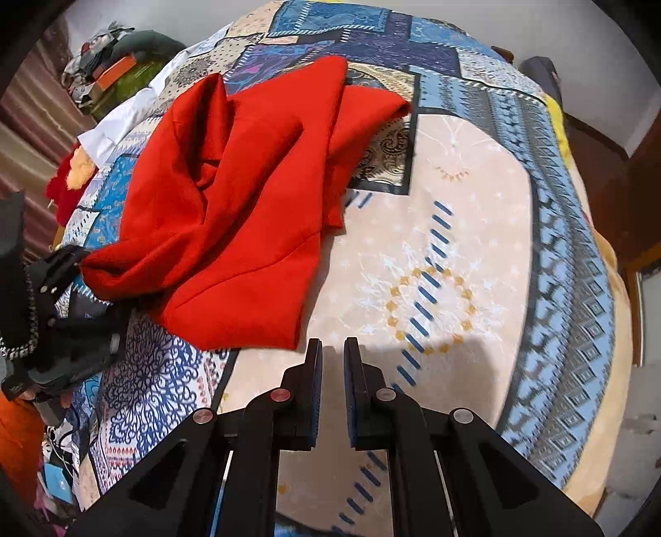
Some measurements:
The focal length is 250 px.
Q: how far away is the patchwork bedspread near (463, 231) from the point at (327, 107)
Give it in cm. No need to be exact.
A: I'd say 13 cm.
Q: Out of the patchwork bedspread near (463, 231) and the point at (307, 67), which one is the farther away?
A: That would be the point at (307, 67).
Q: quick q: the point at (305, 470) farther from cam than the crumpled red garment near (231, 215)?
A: No
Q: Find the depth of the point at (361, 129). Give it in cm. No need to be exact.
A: Close to 15 cm.
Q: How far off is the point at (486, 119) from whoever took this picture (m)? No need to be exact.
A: That's 0.19 m.
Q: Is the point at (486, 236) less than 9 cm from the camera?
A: No
